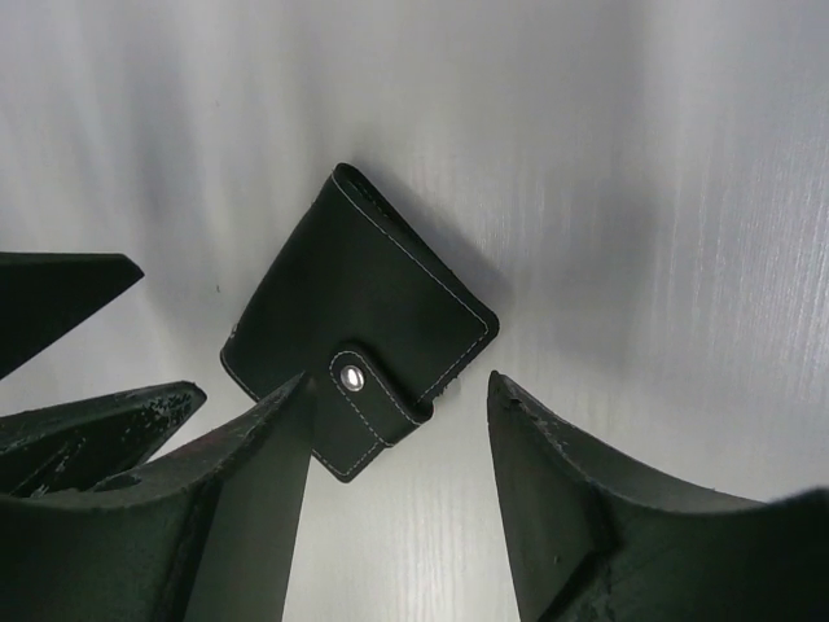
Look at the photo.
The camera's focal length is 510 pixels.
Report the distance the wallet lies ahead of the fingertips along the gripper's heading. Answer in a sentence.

In the gripper's forward direction, the gap from the tips to the wallet measures 37 millimeters.

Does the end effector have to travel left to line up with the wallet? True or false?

True

